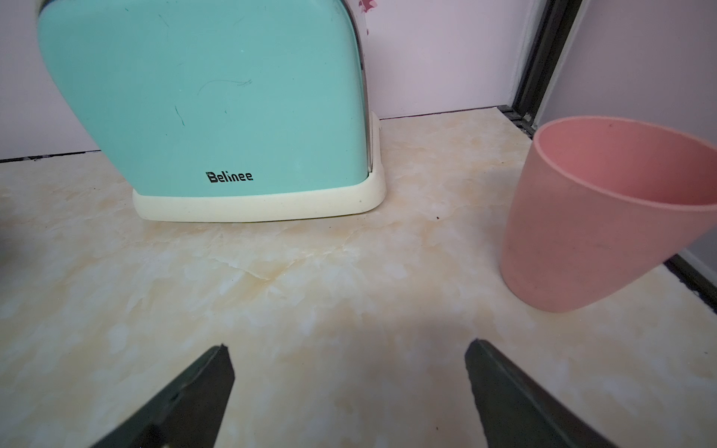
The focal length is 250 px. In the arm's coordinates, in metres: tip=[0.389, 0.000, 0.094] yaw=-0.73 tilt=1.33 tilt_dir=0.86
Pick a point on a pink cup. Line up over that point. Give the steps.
Pink cup: at (616, 198)
Spot straight below the gripper: (364, 420)
Offset right in the image: about 0.120 m
Offset up in the image: about 0.049 m
Image right, in the arm's axes = (cos(yaw), sin(yaw)) = (cos(-0.73), sin(-0.73)) = (0.745, -0.667)
Image up, in the arm's axes = (-sin(yaw), cos(yaw)) = (0.667, 0.745)
Move = offset right * image right + offset up * image up = 0.120 * (0.745, -0.667) + 0.049 * (0.667, 0.745) = (0.122, -0.044) m
New position = tip + move = (0.389, 0.000) + (0.122, -0.044) = (0.511, -0.044) m
Distance to move = sqrt(0.122^2 + (-0.044)^2) = 0.130 m
Lined up already (within 0.02 m)? 0.130 >= 0.02, so no
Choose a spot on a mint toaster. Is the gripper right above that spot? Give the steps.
Mint toaster: at (215, 94)
Spot straight below the gripper: (364, 420)
Offset right in the image: about -0.099 m
Offset up in the image: about 0.162 m
Image right, in the arm's axes = (cos(yaw), sin(yaw)) = (cos(-0.73), sin(-0.73)) = (0.745, -0.667)
Image up, in the arm's axes = (-sin(yaw), cos(yaw)) = (0.667, 0.745)
Move = offset right * image right + offset up * image up = -0.099 * (0.745, -0.667) + 0.162 * (0.667, 0.745) = (0.034, 0.187) m
New position = tip + move = (0.389, 0.000) + (0.034, 0.187) = (0.423, 0.187) m
Distance to move = sqrt(0.034^2 + 0.187^2) = 0.190 m
Lined up (within 0.02 m)? 0.190 >= 0.02, so no
